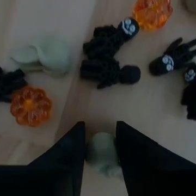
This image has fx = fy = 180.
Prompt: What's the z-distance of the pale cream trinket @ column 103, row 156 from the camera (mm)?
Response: 93 mm.

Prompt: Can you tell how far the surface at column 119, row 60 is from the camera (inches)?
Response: 4.4 in.

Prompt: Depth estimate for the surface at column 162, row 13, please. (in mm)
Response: 111 mm.

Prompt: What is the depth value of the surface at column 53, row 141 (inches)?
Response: 4.1 in.

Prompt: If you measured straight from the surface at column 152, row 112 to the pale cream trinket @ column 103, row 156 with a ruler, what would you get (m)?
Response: 0.045 m.

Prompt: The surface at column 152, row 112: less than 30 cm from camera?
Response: Yes.

